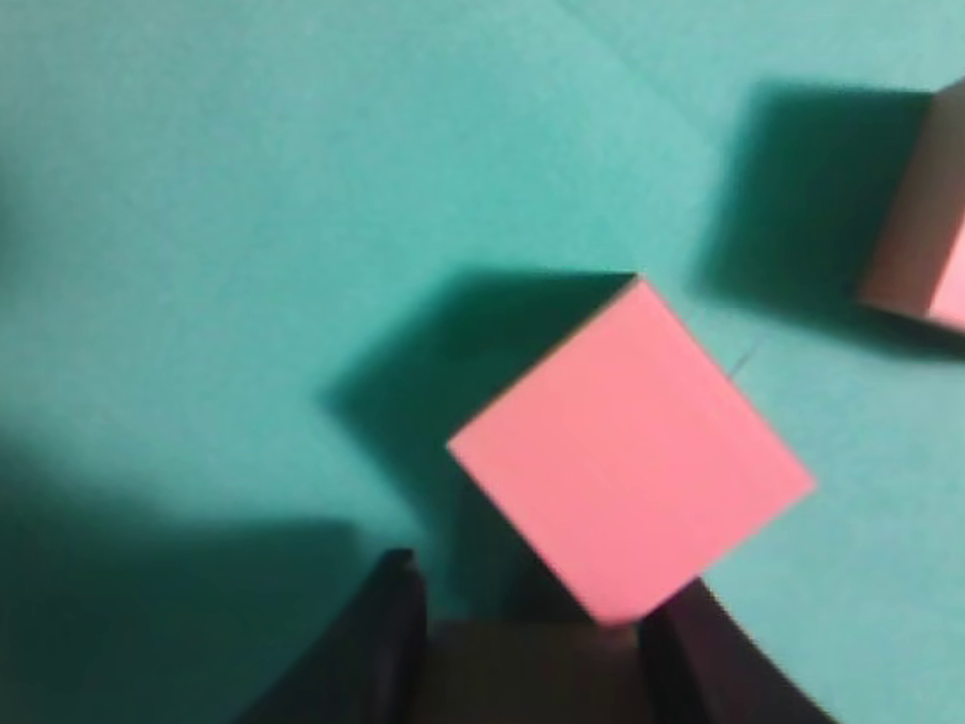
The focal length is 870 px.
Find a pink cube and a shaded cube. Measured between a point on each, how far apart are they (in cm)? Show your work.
Pink cube: at (633, 464), depth ≈ 9.9 cm
Shaded cube: at (530, 721), depth ≈ 9.4 cm
Difference across the image ≈ 2.9 cm
Depth difference = 9.9 − 9.4 = 0.5 cm
Straight-line distance = √(difference across the image² + depth difference²) = √(2.9² + 0.5²) = 2.9 cm
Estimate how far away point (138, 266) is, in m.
0.14
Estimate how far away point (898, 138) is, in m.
0.12
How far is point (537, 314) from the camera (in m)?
0.13
